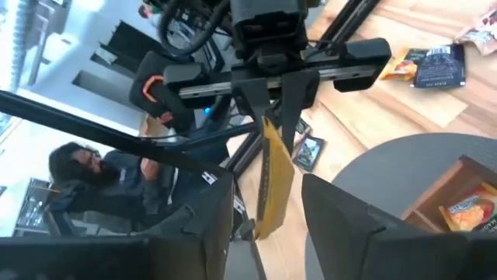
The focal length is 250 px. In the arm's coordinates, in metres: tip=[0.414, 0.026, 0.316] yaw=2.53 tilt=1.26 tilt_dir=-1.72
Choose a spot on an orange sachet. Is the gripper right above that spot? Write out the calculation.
Orange sachet: pixel (470, 206)
Spot straight below the gripper: right of the image
Error right in the image ≈ 0.009 m (measured parallel to the ground, though from here the point appears left of the landing spot)
Error up in the image ≈ 0.059 m
Image right, in the arm's axes = (cos(yaw), sin(yaw)) = (cos(2.53), sin(2.53)) = (-0.819, 0.574)
Image up, in the arm's axes = (-sin(yaw), cos(yaw)) = (-0.574, -0.819)
Move = error right × image right + error up × image up = 0.009 × (-0.819, 0.574) + 0.059 × (-0.574, -0.819) = (-0.041, -0.043) m
New position = tip + move = (0.414, 0.026) + (-0.041, -0.043) = (0.373, -0.017) m
Distance to move = √((-0.041)² + (-0.043)²) = 0.059 m
Lined up (within 0.02 m)? 0.059 ≥ 0.02, so no
